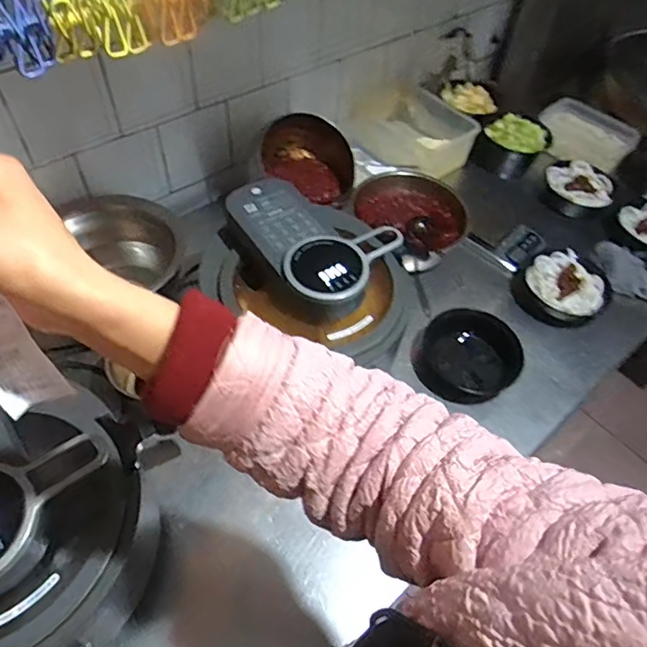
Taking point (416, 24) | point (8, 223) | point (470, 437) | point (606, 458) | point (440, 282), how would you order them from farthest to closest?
point (606, 458), point (416, 24), point (440, 282), point (470, 437), point (8, 223)

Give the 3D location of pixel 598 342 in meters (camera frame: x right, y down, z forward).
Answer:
(0.543, 0.038, 0.988)

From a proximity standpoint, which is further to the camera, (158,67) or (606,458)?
(606,458)

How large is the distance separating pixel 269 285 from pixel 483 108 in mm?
927

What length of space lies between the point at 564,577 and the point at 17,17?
44.0cm

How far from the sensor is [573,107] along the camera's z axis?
143.7 centimetres

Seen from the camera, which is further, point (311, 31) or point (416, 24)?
point (416, 24)

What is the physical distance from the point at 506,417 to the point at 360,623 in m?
0.411

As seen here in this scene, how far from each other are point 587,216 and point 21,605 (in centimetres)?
128.7

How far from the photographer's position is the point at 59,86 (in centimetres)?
77.8

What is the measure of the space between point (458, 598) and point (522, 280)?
87.1cm

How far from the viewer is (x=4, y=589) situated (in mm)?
492

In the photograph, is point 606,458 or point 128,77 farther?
point 606,458

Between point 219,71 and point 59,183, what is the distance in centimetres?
35.8

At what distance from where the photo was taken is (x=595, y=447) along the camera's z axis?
189.0 centimetres

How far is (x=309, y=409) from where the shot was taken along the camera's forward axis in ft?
1.093

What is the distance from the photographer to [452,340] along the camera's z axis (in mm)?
913

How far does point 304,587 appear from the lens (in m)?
0.687

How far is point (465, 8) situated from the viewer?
1336mm

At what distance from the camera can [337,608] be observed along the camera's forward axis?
2.202 feet

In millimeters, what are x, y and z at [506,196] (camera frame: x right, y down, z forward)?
(476, -329, 1301)

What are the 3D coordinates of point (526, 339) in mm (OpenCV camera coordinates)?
(393, 31, 971)

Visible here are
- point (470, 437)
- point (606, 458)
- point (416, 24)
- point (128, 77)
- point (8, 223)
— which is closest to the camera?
point (8, 223)
